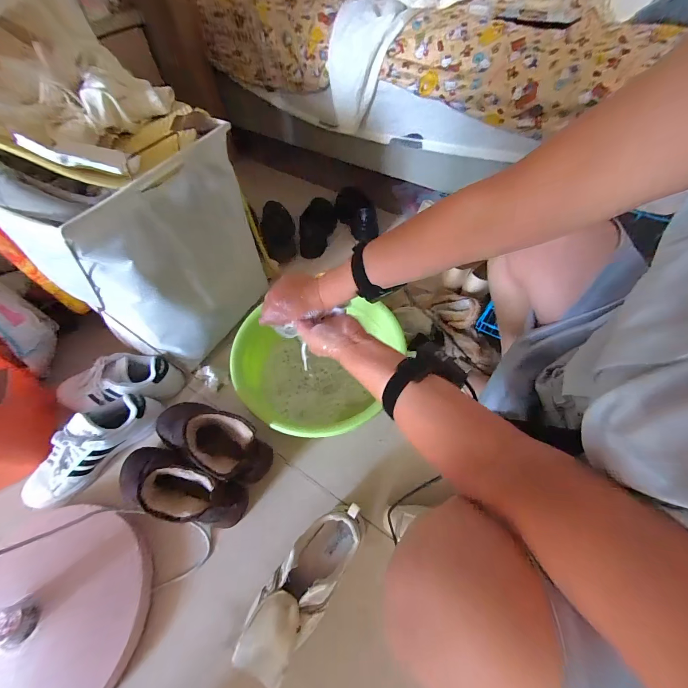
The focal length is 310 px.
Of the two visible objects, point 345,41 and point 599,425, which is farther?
point 345,41

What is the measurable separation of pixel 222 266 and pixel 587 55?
865 millimetres

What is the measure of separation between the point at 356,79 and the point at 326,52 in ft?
0.35

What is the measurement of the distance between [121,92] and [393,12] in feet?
2.25

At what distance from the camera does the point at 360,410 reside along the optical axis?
0.68 meters

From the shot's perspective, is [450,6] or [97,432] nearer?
[97,432]

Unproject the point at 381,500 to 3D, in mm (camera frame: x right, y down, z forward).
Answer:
(73, 309, 608)

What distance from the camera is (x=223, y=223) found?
65.9cm

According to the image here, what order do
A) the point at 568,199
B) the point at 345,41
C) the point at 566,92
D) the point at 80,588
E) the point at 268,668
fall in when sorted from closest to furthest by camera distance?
1. the point at 568,199
2. the point at 268,668
3. the point at 80,588
4. the point at 566,92
5. the point at 345,41

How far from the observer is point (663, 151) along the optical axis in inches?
7.99

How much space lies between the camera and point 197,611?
21.87 inches

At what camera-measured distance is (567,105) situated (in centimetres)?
63.6

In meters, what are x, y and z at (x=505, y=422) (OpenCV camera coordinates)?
(0.161, 0.078, 0.308)

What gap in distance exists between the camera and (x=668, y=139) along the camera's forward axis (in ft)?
0.65

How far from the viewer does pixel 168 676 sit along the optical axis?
49.8cm

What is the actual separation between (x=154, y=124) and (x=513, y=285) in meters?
0.71

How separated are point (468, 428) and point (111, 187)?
590 millimetres

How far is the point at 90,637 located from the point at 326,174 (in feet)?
4.52

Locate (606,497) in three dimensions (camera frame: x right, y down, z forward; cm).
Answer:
(16.8, 9.8, 19.8)

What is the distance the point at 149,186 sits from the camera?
1.599ft

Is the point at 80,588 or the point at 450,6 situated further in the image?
the point at 450,6

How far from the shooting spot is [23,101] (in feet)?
1.63

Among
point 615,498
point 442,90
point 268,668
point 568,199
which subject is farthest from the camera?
point 442,90
